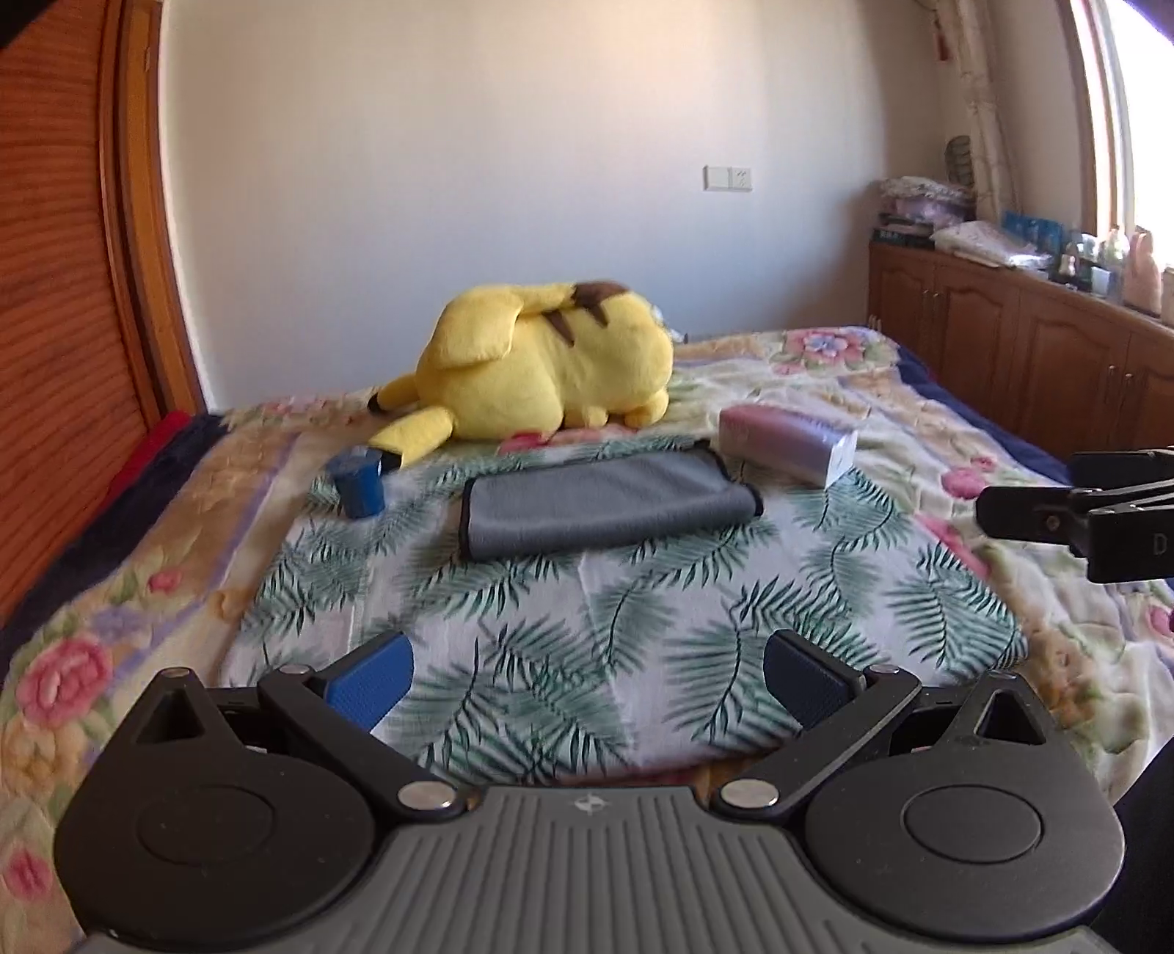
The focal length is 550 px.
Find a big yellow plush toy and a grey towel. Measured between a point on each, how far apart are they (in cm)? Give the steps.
Big yellow plush toy: at (515, 359), depth ≈ 74.1 cm
Grey towel: at (593, 505), depth ≈ 56.1 cm
Difference across the image ≈ 23.2 cm
Depth difference = 74.1 − 56.1 = 18.0 cm
Straight-line distance = √(difference across the image² + depth difference²) = √(23.2² + 18.0²) = 29.4 cm
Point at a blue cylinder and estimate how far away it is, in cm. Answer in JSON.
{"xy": [352, 468], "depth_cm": 55.2}
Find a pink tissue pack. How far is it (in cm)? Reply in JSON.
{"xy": [808, 448], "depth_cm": 57.7}
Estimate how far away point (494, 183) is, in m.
1.466
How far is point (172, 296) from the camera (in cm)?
133.7
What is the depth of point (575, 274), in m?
1.661
